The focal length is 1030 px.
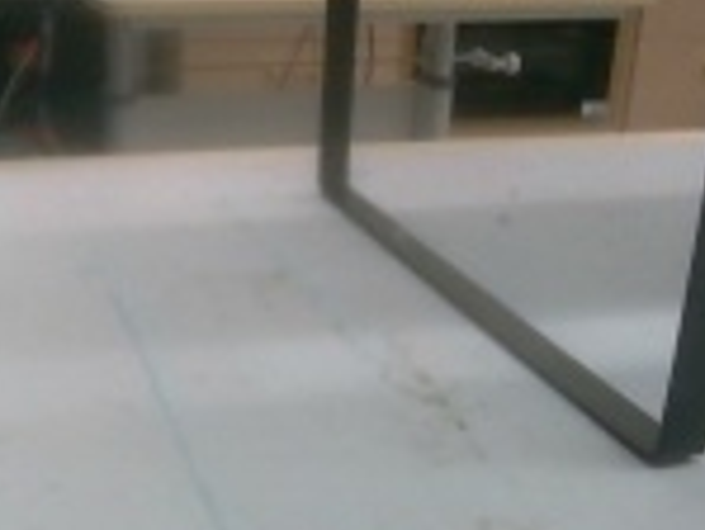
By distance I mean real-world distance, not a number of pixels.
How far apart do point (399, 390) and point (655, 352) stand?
0.239ft

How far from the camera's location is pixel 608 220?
0.372 metres

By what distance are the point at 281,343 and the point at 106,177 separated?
0.510 ft

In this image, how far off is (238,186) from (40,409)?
0.178m

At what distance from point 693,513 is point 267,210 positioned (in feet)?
0.631

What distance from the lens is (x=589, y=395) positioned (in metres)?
0.240

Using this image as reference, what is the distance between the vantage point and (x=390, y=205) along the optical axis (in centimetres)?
37.2

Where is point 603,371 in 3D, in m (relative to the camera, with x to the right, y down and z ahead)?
(0.059, 0.026, 0.260)

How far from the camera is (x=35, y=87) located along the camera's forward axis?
262.4 centimetres

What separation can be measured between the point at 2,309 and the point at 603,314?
0.164 metres

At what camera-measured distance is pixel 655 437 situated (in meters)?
0.221

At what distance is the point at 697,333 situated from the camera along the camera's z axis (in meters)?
0.208

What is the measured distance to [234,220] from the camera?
34.8 cm

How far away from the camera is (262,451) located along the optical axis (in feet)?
0.698

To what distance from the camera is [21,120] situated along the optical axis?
2.639 meters

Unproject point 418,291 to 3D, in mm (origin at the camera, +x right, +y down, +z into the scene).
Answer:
(18, 7, 301)

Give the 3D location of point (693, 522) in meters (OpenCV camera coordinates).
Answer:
(0.062, 0.048, 0.203)
